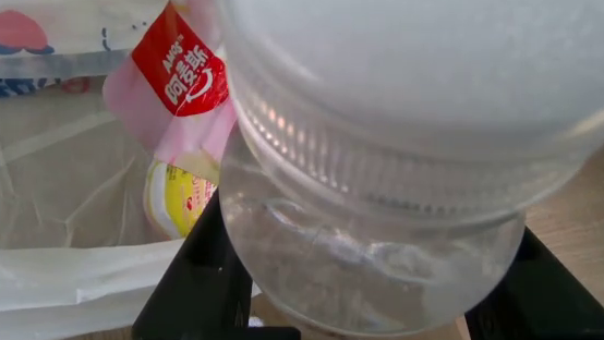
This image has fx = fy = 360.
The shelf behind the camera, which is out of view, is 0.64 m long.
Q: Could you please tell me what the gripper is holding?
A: The gripper is holding a clear plastic container with a white lid.
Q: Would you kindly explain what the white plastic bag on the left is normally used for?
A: A plastic bag is normally used for carrying or storing things.
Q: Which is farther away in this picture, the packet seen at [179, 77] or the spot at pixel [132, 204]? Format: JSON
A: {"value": "spot at pixel [132, 204]"}
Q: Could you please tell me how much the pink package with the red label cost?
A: I'm sorry, but I can't tell its price from the photo.
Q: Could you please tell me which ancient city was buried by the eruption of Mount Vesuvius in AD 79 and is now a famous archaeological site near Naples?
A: The city was Pompeii.
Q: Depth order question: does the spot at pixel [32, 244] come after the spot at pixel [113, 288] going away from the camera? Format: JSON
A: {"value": true}
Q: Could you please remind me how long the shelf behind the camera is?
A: It is 0.64 m long.
